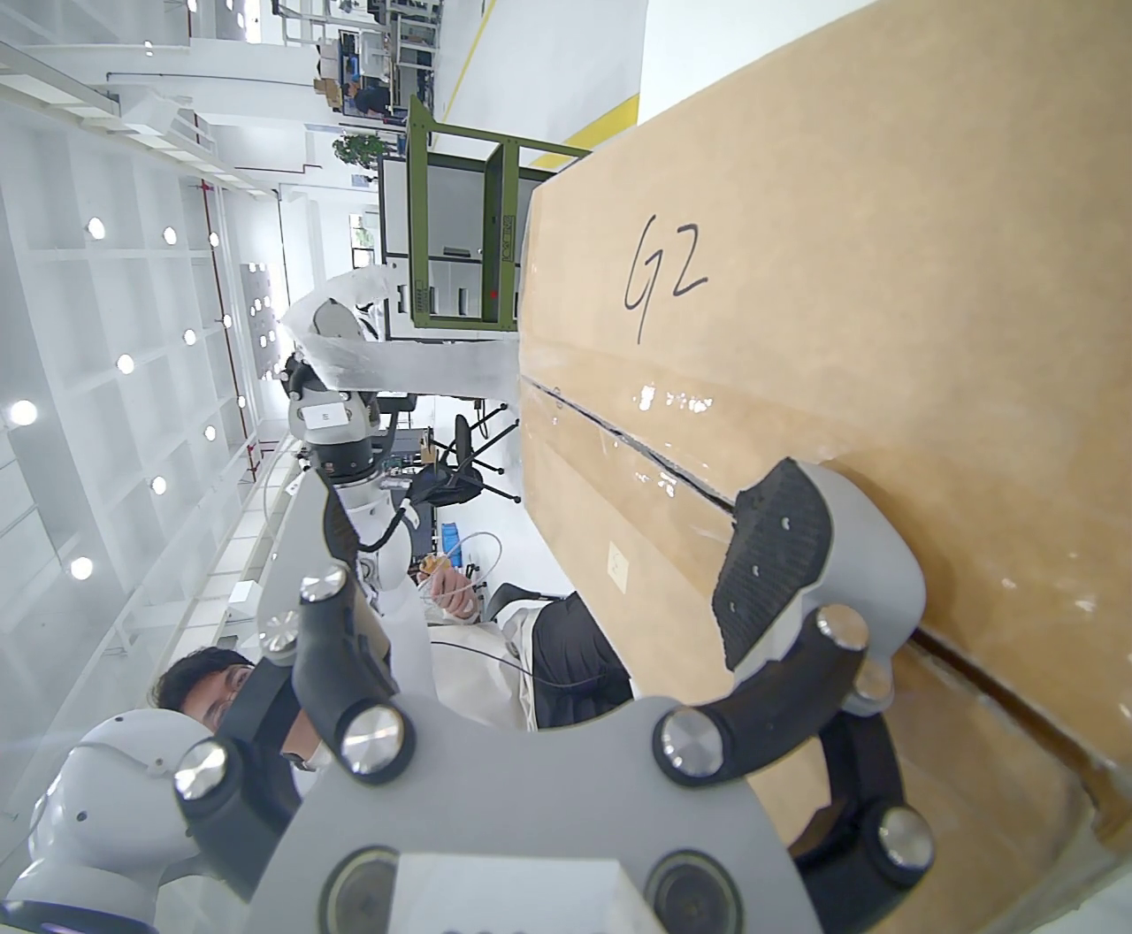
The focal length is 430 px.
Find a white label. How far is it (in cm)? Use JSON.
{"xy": [320, 417], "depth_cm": 36.9}
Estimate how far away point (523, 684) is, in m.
0.947
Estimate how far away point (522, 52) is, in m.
2.418
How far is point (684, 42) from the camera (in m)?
0.335
